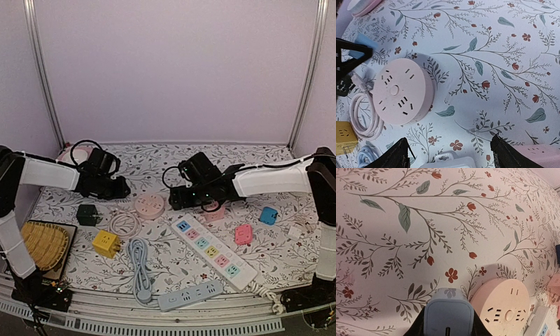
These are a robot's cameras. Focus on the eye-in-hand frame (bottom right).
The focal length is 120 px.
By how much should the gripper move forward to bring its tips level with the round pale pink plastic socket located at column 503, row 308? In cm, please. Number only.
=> 2.0
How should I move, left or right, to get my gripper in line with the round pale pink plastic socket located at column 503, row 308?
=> right
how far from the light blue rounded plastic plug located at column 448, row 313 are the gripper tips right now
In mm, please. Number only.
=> 40
